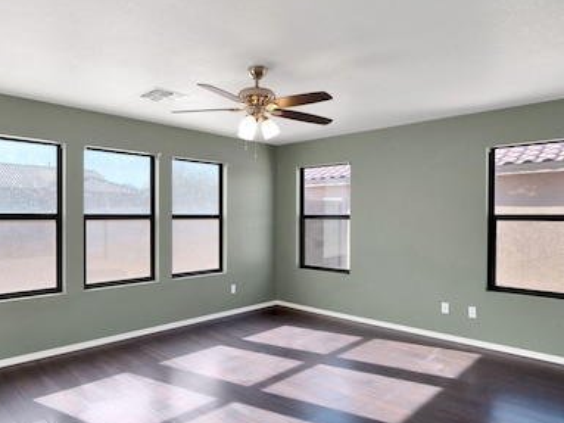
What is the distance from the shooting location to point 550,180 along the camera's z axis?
14.7 ft

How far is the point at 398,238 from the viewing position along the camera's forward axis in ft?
17.8

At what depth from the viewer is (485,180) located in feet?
15.7

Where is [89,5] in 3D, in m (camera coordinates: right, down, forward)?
(-1.06, -1.13, 2.24)

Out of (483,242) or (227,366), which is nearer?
(227,366)

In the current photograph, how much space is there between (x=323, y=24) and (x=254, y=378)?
2890 millimetres

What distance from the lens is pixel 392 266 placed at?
18.0 ft

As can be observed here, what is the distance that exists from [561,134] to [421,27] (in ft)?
8.13

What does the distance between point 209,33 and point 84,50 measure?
94 centimetres

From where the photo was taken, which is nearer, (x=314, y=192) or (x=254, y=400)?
(x=254, y=400)

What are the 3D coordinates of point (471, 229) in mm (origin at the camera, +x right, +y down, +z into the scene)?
(2047, 188, 4873)

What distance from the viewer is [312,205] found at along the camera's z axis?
6.42 metres

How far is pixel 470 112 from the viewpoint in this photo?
15.8 ft

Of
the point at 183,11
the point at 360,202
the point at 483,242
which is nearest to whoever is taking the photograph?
the point at 183,11

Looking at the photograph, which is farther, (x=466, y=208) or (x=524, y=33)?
(x=466, y=208)

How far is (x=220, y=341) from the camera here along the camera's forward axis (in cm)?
479

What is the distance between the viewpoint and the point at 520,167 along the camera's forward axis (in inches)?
183

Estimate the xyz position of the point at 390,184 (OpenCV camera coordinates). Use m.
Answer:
(1.34, -0.34, 5.48)

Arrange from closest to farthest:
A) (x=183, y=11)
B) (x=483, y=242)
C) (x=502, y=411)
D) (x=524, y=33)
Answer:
(x=183, y=11) → (x=524, y=33) → (x=502, y=411) → (x=483, y=242)

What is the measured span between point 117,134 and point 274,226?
290 centimetres

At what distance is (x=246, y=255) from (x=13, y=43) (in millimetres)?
4166

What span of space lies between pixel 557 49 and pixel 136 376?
4.08 metres

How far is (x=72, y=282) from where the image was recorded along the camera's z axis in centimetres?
428
